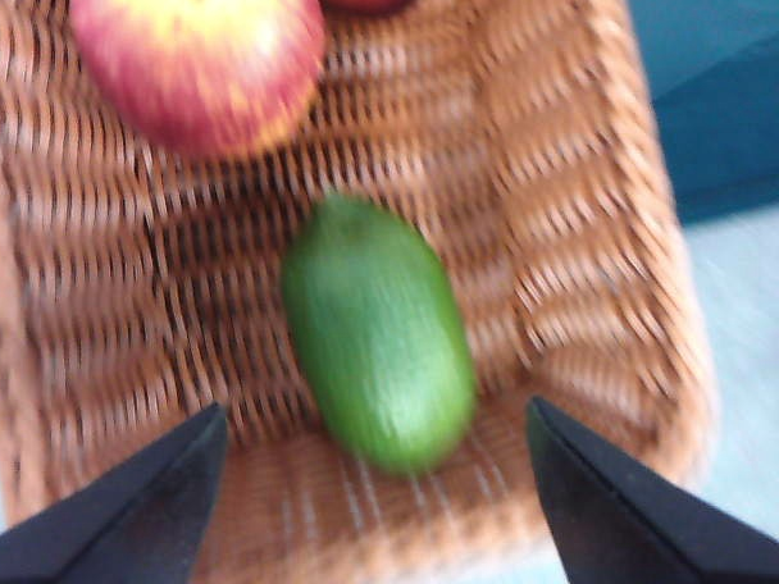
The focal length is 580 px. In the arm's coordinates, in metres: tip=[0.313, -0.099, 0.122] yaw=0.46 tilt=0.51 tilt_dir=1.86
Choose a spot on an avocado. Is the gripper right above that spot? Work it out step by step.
Avocado: at (377, 333)
Going straight down, the gripper lands at: (369, 404)
Offset right in the picture ≈ 0.003 m
Offset up in the picture ≈ 0.019 m
Picture right, in the arm's axes = (cos(yaw), sin(yaw)) = (cos(0.46), sin(0.46)) = (0.896, 0.444)
Picture up, in the arm's axes = (-sin(yaw), cos(yaw)) = (-0.444, 0.896)
Move = offset right · picture right + offset up · picture up = 0.003 · (0.896, 0.444) + 0.019 · (-0.444, 0.896) = (-0.006, 0.018) m
New position = tip + move = (0.313, -0.099) + (-0.006, 0.018) = (0.307, -0.081) m
Distance to move = √((-0.006)² + 0.018²) = 0.019 m
Lined up (within 0.02 m)? 0.019 < 0.02, so yes
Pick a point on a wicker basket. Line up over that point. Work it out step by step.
Wicker basket: at (563, 227)
Going straight down, the gripper lands at: (369, 404)
Offset right in the picture ≈ 0.068 m
Offset up in the picture ≈ 0.056 m
Picture right, in the arm's axes = (cos(yaw), sin(yaw)) = (cos(0.46), sin(0.46)) = (0.896, 0.444)
Picture up, in the arm's axes = (-sin(yaw), cos(yaw)) = (-0.444, 0.896)
Move = offset right · picture right + offset up · picture up = 0.068 · (0.896, 0.444) + 0.056 · (-0.444, 0.896) = (0.036, 0.080) m
New position = tip + move = (0.313, -0.099) + (0.036, 0.080) = (0.349, -0.019) m
Distance to move = √(0.036² + 0.080²) = 0.088 m
Lined up before moving (within 0.02 m)? 0.088 ≥ 0.02, so no
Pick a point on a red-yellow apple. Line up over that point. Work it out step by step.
Red-yellow apple: at (196, 54)
Going straight down, the gripper lands at: (369, 404)
Offset right in the picture ≈ -0.045 m
Offset up in the picture ≈ 0.091 m
Picture right, in the arm's axes = (cos(yaw), sin(yaw)) = (cos(0.46), sin(0.46)) = (0.896, 0.444)
Picture up, in the arm's axes = (-sin(yaw), cos(yaw)) = (-0.444, 0.896)
Move = offset right · picture right + offset up · picture up = -0.045 · (0.896, 0.444) + 0.091 · (-0.444, 0.896) = (-0.081, 0.062) m
New position = tip + move = (0.313, -0.099) + (-0.081, 0.062) = (0.232, -0.037) m
Distance to move = √((-0.081)² + 0.062²) = 0.102 m
Lined up before moving (within 0.02 m)? 0.102 ≥ 0.02, so no
